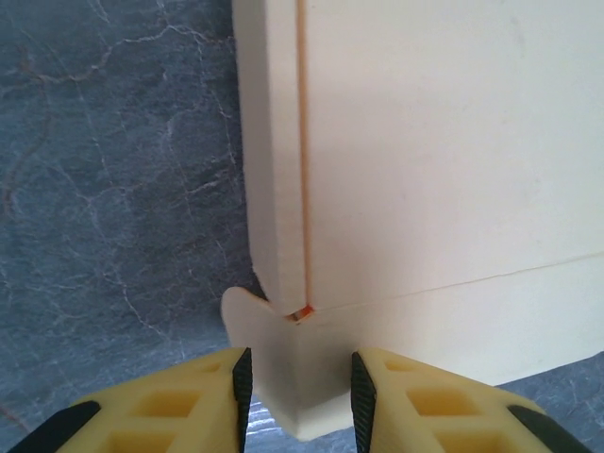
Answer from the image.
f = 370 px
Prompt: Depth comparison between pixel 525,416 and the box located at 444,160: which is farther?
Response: the box located at 444,160

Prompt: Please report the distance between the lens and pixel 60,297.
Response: 10.4 cm

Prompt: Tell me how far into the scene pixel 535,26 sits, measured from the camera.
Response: 9.4 cm

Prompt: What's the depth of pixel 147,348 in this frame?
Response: 11.2 cm

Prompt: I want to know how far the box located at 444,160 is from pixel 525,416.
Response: 5.5 cm

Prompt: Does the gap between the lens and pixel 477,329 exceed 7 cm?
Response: yes

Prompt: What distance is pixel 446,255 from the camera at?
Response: 9.5 cm

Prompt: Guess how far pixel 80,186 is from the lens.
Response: 10.4 cm

